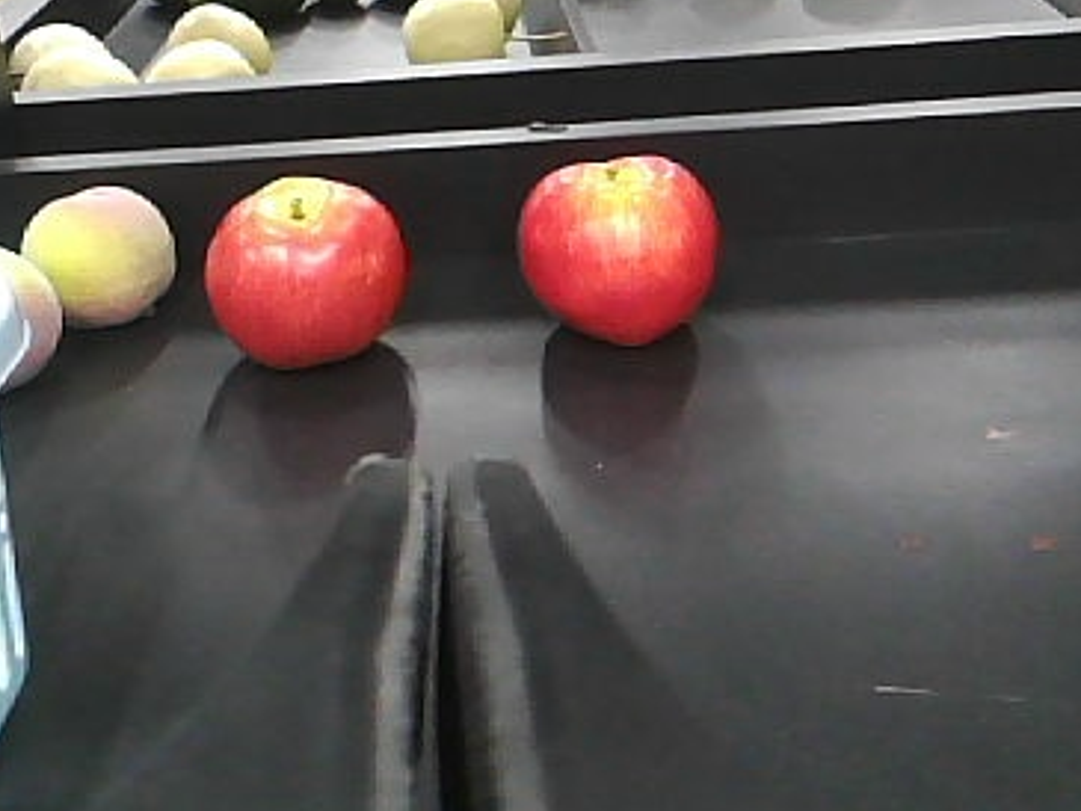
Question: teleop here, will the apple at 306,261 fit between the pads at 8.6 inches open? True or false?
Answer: True.

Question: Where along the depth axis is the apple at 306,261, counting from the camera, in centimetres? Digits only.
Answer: 69.6

